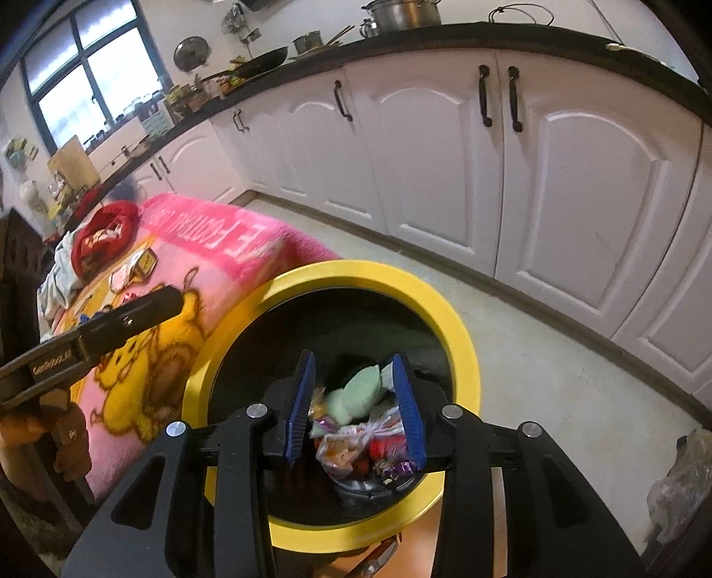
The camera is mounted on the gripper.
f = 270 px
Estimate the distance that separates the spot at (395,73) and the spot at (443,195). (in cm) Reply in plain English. Around 32.6 cm.
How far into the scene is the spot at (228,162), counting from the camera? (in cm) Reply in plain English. The spot at (228,162) sits about 146.9 cm away.
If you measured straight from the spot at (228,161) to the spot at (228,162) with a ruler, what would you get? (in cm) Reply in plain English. Roughly 0.9 cm in a straight line.
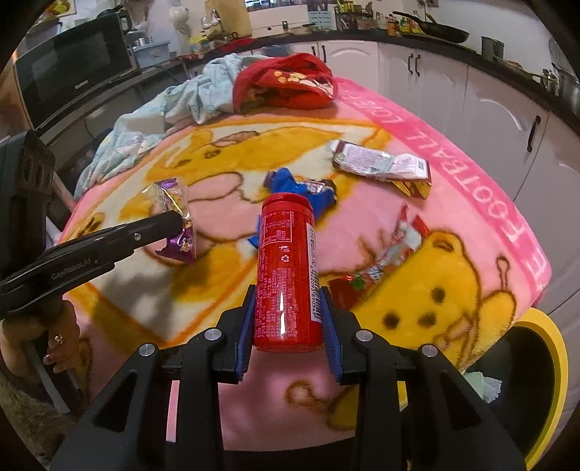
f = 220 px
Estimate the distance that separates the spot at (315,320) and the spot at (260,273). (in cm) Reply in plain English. Around 3.7 cm.
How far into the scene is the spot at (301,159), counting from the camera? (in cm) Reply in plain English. The spot at (301,159) sits about 27.7 cm away.
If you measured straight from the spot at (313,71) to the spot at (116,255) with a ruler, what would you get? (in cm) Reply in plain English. Roughly 46.9 cm in a straight line.
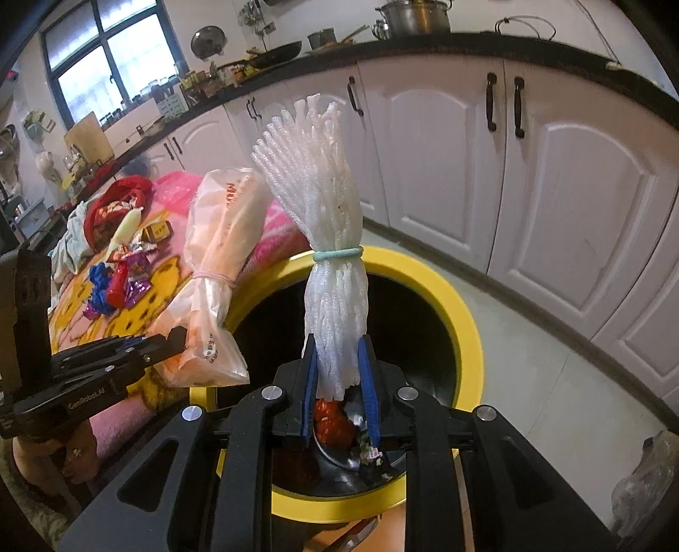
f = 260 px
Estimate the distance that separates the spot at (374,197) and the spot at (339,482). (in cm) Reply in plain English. Around 85.0 cm.
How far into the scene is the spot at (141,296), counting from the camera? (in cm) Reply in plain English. The spot at (141,296) sits about 26.0 cm away.
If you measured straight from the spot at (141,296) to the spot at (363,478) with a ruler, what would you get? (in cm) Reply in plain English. Roughly 41.3 cm in a straight line.
